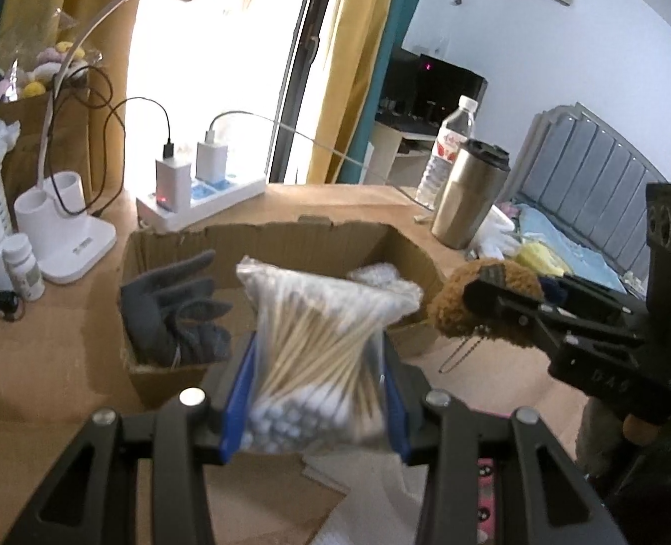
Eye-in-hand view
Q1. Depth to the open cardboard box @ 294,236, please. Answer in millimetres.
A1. 272 mm

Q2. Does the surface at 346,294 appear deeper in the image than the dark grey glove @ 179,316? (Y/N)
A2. N

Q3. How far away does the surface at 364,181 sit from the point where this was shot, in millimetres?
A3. 1343 mm

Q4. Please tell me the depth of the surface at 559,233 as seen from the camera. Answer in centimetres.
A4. 153.0 cm

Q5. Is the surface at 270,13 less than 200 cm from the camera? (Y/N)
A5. Y

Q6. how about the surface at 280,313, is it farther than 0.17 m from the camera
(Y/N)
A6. N

